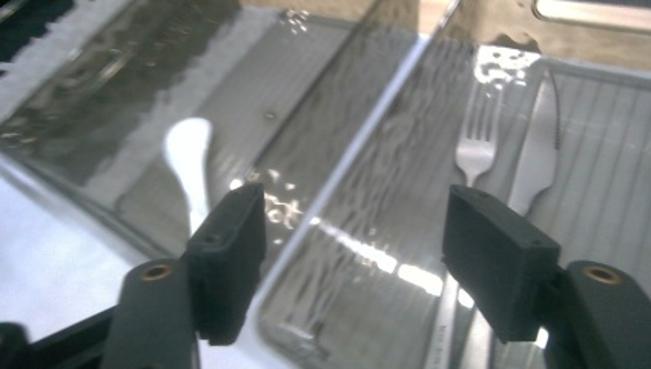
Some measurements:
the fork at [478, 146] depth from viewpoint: 22 centimetres.
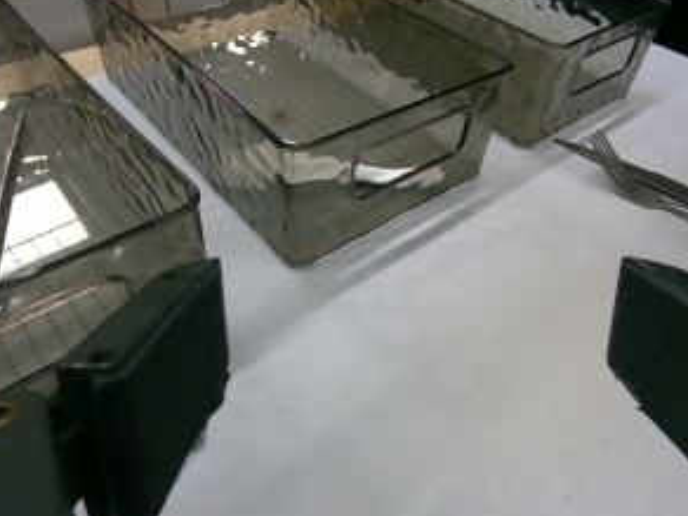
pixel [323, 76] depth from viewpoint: 41 centimetres.
